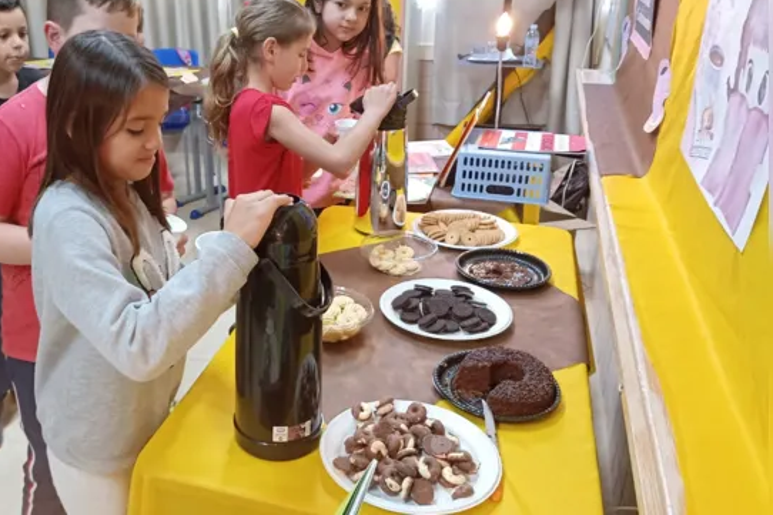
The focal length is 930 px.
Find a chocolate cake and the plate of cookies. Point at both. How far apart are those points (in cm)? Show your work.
Chocolate cake: at (505, 381), depth ~ 151.9 cm
Plate of cookies: at (445, 310), depth ~ 176.5 cm
Gap in the image plane ~ 10.7 cm
Depth gap = 176.5 - 151.9 = 24.6 cm
Distance = sqrt(gap in the image plane**2 + depth gap**2) = sqrt(10.7**2 + 24.6**2) = 26.8 cm
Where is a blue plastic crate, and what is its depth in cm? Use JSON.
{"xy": [502, 176], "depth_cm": 245.8}
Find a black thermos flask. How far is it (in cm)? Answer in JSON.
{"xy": [283, 341], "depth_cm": 137.0}
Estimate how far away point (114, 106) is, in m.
1.431
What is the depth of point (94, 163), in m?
1.464
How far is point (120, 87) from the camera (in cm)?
142.3
